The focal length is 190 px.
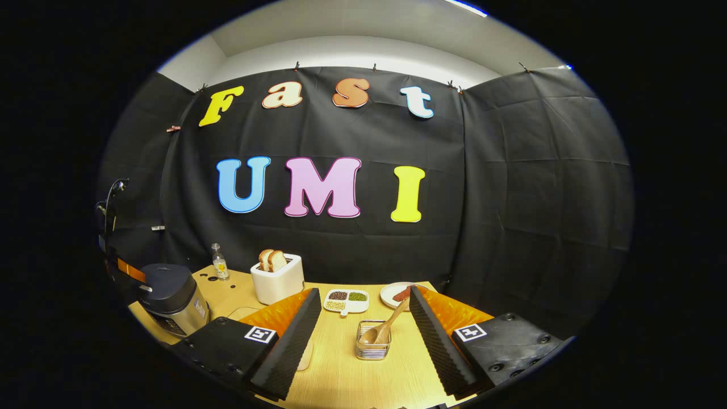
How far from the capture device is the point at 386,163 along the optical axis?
2.928 feet

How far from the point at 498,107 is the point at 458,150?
483mm

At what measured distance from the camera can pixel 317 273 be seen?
84.6cm

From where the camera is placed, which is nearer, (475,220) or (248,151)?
(248,151)

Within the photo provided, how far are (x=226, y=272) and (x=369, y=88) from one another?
54.41 inches

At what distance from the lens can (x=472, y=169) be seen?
925mm

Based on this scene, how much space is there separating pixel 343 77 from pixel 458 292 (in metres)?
1.65

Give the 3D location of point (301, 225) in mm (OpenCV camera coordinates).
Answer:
(-302, 93, 831)

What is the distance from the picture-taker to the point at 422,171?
0.93 metres

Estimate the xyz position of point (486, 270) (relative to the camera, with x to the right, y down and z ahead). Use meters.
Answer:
(0.647, 0.375, 0.759)

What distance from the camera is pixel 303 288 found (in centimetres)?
67.4

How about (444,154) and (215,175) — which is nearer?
(215,175)

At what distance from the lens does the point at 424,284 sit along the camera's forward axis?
0.72 m

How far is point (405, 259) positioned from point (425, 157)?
0.64m

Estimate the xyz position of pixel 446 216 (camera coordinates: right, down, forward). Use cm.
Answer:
(45.2, 4.7, 94.8)

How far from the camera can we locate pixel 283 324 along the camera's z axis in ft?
0.26

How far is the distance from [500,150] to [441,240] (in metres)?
0.69

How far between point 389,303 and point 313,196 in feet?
2.01

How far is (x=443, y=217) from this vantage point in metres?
0.94

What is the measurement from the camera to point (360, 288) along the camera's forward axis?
2.323ft
